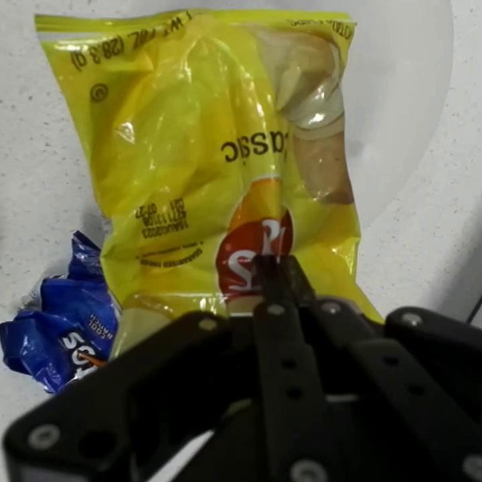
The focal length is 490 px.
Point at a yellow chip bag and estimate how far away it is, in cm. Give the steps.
Position in the image: (201, 88)
Opposite edges: (93, 183), (343, 149)
Apparent size = √((343 - 93)² + (183 - 149)²) = 252 px
Real size ≈ 8.6 cm
Depth = focal length × real size / apparent size = 490 × 8.6 / 252 = 16.7 cm
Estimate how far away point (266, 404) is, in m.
0.087
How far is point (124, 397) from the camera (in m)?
0.096
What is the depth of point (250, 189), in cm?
15.9
